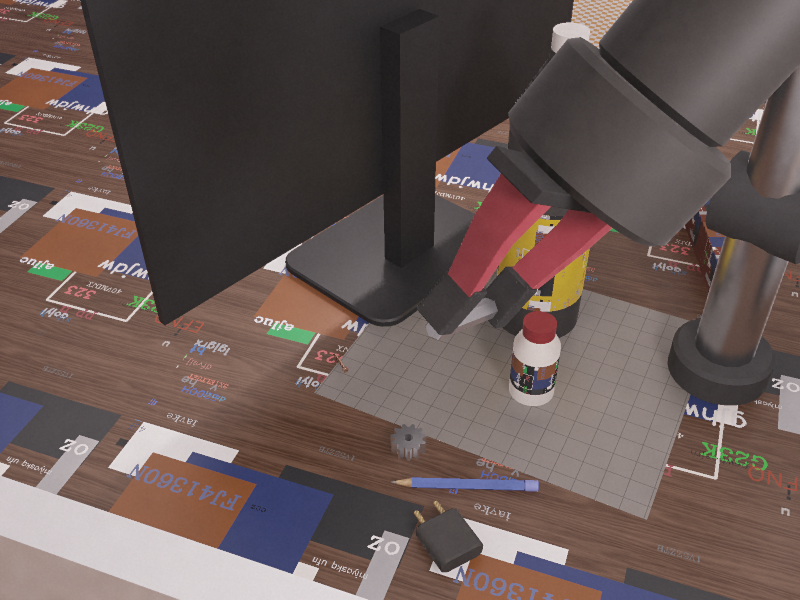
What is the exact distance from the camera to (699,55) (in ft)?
0.95

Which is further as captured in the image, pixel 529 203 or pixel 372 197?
pixel 372 197

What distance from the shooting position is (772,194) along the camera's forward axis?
27.34 inches

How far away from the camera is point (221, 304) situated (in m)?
0.94

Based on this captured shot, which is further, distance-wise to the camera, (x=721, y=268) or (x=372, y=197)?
(x=372, y=197)

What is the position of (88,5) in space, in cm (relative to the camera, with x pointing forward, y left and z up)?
(58.5, 20.8, 19.6)

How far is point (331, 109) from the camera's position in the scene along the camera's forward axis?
80.8cm

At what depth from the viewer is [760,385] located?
2.663ft

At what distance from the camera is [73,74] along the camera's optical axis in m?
1.35

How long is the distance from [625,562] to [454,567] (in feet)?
0.45

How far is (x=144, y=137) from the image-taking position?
66.6 centimetres

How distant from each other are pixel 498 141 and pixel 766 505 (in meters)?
0.62

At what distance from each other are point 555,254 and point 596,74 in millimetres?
101

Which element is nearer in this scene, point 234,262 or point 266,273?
point 234,262

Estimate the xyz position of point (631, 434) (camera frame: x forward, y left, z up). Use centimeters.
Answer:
(79.8, -21.1, -12.2)

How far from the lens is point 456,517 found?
27.97 inches

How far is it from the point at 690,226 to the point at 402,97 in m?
0.40
